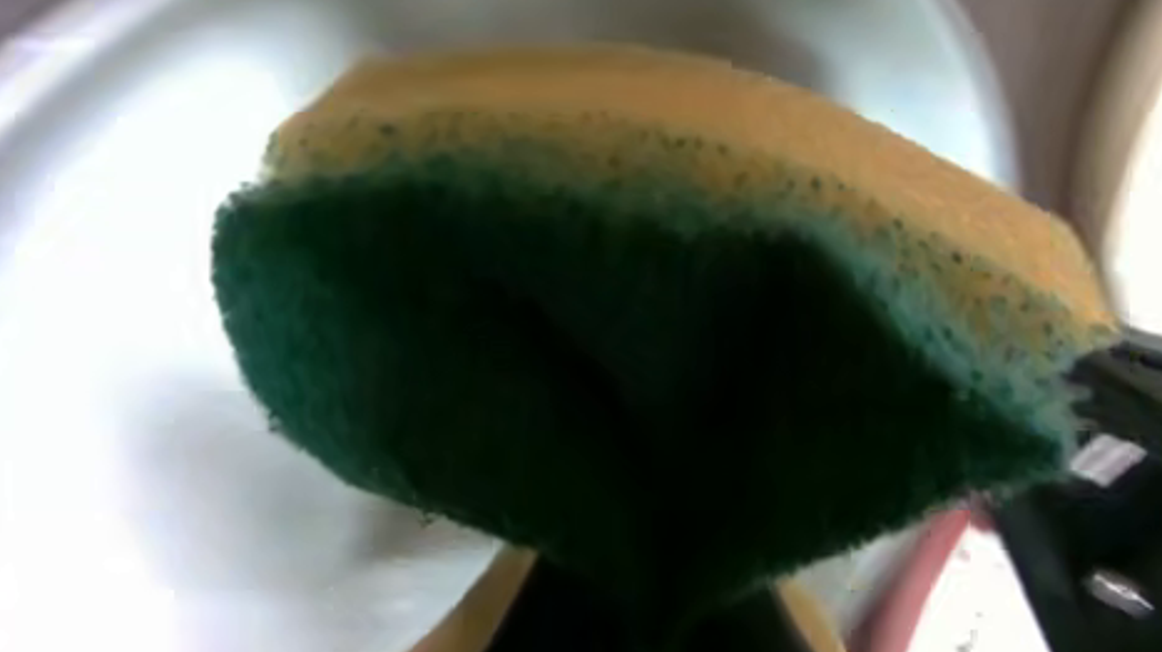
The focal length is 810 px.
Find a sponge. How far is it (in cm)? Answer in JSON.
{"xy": [655, 317], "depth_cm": 6.5}
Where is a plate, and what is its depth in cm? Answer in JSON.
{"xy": [80, 419], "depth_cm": 9.6}
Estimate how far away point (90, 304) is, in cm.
9.3
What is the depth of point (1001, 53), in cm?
16.5
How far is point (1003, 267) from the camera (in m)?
0.06
